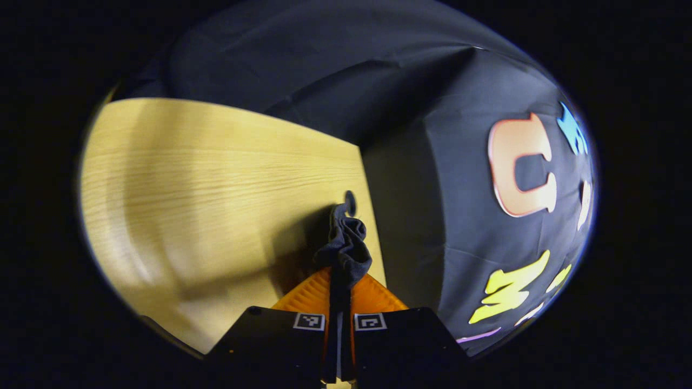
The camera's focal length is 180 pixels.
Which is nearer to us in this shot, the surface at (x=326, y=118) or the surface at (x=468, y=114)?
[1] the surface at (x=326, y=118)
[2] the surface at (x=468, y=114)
[2] the surface at (x=468, y=114)
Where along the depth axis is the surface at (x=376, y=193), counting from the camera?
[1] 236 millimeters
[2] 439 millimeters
[2] 439 millimeters
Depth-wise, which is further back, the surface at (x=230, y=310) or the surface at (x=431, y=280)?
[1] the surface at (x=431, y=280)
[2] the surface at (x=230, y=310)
[1] the surface at (x=431, y=280)
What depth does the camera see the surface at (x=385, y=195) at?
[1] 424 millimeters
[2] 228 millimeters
[1] 424 millimeters
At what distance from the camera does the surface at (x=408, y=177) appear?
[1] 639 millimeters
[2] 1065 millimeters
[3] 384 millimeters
[3] 384 millimeters
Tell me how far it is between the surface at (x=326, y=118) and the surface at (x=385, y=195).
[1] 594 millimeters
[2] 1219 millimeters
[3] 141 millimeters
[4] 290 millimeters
[4] 290 millimeters
